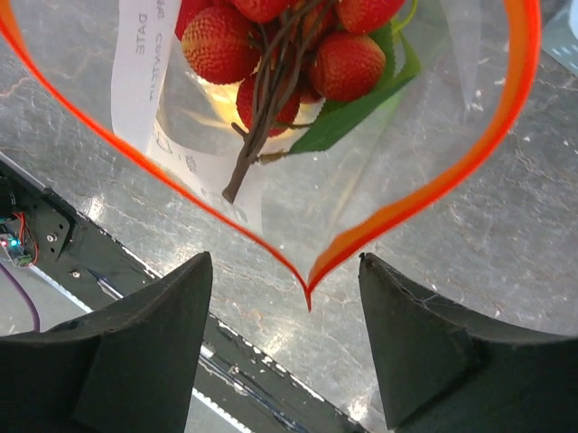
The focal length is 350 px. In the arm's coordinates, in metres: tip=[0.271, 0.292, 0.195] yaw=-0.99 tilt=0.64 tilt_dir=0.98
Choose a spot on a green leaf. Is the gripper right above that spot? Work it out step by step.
Green leaf: at (340, 117)
Going straight down, the gripper lands at: (341, 177)
Offset right in the image ≈ 0.012 m
Offset up in the image ≈ 0.054 m
Image right, in the arm's axes = (cos(yaw), sin(yaw)) = (cos(-0.99), sin(-0.99)) = (0.549, -0.836)
Image up, in the arm's axes = (-sin(yaw), cos(yaw)) = (0.836, 0.549)
Move = offset right × image right + offset up × image up = 0.012 × (0.549, -0.836) + 0.054 × (0.836, 0.549) = (0.052, 0.020) m
Goal = tip + move = (0.271, 0.292) + (0.052, 0.020) = (0.323, 0.312) m
Distance to move = √(0.052² + 0.020²) = 0.056 m
Lined up (within 0.02 m)? 0.056 ≥ 0.02, so no
